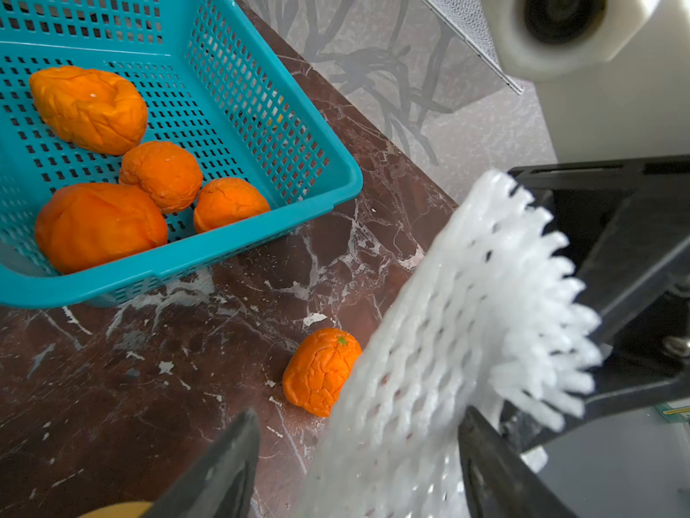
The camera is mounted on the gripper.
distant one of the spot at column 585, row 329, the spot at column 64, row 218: The spot at column 64, row 218.
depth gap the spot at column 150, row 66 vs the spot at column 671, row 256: 30.0 centimetres.
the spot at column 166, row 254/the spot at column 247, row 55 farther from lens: The spot at column 247, row 55.
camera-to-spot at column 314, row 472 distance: 8.9 centimetres.
